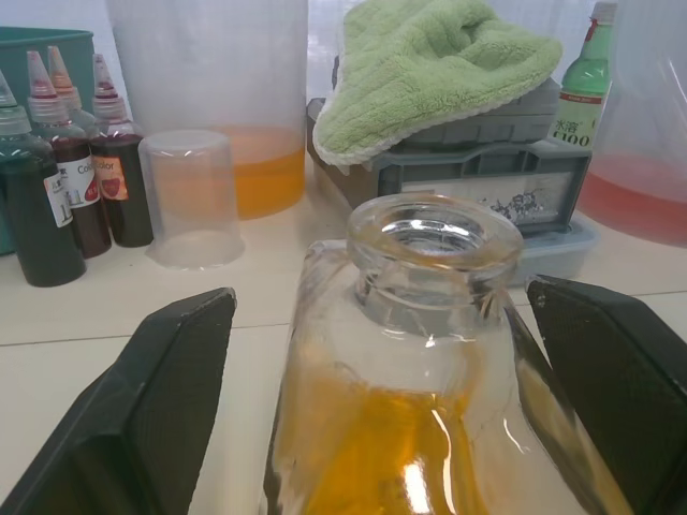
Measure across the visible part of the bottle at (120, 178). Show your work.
Physical span ≈ 12.5 cm
Edges: (109, 73), (127, 245)
Apparent span = √((127 - 109)² + (245 - 73)²) = 173 px
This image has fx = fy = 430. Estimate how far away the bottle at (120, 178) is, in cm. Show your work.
Distance = focal length · physical span / apparent span = 430 · 12.5 / 173 = 31.1 cm
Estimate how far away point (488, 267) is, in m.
0.087
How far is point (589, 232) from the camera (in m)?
0.311
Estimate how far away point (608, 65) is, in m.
0.394
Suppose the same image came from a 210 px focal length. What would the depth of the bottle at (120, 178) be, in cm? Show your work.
Distance = focal length · physical span / apparent span = 210 · 12.5 / 173 = 15.2 cm
